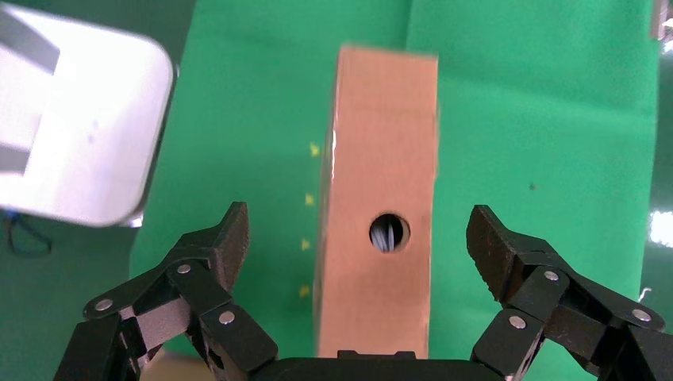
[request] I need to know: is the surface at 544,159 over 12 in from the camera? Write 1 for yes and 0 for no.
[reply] 1
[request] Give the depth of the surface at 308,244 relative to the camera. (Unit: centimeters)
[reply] The camera is separated from the surface at 308,244 by 40.0 cm.
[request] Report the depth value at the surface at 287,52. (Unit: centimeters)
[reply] The range from the camera to the surface at 287,52 is 42.2 cm.
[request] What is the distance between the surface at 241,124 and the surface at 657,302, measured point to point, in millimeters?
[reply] Straight-line distance, the surface at 241,124 to the surface at 657,302: 519 mm.
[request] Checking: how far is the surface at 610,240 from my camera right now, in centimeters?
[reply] From the viewpoint of this photo, the surface at 610,240 is 39.2 cm away.
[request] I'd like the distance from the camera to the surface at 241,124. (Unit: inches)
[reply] Looking through the camera, the surface at 241,124 is about 16.3 in away.
